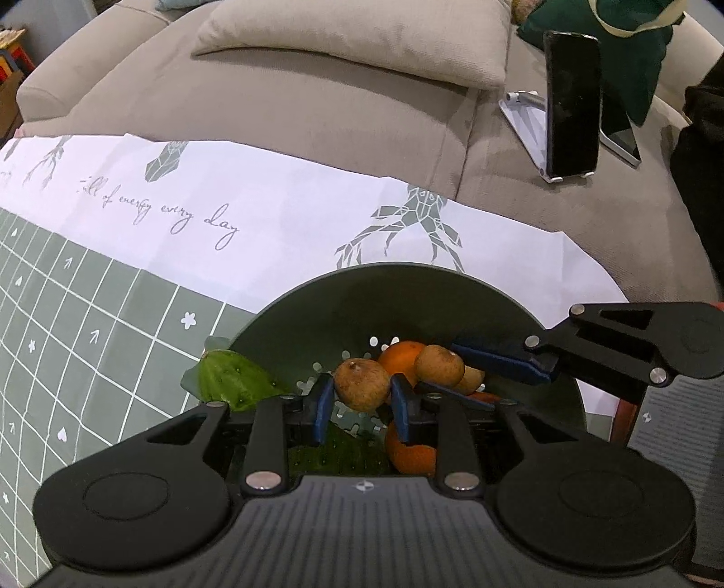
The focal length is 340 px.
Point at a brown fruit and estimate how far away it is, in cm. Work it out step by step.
Position in the image: (362, 385)
Opposite edges: (358, 411), (363, 359)
Size in pixels = √((363 − 358)² + (411 − 359)²) = 52 px
True size ≈ 2.4 cm
Distance from the camera = focal length × true size ÷ size in pixels = 340 × 2.4 ÷ 52 = 15.7 cm
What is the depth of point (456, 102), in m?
0.356
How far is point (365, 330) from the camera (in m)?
0.214
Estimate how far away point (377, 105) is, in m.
0.332
